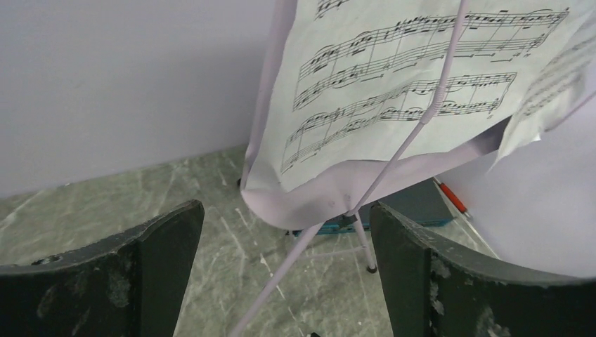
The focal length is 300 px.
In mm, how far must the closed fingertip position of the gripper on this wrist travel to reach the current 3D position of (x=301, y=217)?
45

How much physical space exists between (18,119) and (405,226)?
57.6 cm

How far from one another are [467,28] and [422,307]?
0.142m

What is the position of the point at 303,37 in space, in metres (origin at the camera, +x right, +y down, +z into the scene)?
(0.002, -0.048, 0.109)

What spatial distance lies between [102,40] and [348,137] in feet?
1.376

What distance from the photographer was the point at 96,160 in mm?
574

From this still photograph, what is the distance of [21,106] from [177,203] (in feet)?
0.953

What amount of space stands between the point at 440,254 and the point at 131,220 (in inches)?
23.91

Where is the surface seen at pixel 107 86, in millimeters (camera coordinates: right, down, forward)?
(-302, -133, 478)

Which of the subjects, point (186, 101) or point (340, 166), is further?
point (186, 101)

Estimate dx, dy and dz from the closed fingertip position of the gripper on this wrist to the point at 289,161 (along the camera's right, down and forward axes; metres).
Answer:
(0.002, -0.022, 0.016)

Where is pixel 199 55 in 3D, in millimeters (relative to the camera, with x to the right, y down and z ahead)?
(-168, -198, 517)

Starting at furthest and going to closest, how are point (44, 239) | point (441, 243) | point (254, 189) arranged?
point (44, 239) → point (254, 189) → point (441, 243)

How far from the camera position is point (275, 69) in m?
0.115

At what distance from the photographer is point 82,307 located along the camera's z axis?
66mm

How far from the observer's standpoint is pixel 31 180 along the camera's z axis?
1.751 ft

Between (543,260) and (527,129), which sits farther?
(543,260)

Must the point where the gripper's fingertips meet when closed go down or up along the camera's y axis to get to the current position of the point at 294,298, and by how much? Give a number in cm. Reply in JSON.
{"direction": "down", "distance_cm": 23.0}

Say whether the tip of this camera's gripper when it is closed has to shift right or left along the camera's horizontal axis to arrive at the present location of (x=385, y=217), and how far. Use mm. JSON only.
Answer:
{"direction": "right", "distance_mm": 42}

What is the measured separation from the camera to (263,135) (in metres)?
0.138

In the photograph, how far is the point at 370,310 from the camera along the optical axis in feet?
2.035

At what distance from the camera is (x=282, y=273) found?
0.434 meters

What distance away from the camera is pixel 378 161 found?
0.743 ft

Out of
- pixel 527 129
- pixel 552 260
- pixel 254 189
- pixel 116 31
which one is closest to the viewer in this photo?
pixel 254 189

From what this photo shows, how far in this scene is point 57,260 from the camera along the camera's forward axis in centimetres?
7.6

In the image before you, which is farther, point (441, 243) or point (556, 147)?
point (556, 147)

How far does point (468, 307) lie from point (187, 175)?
66.4cm
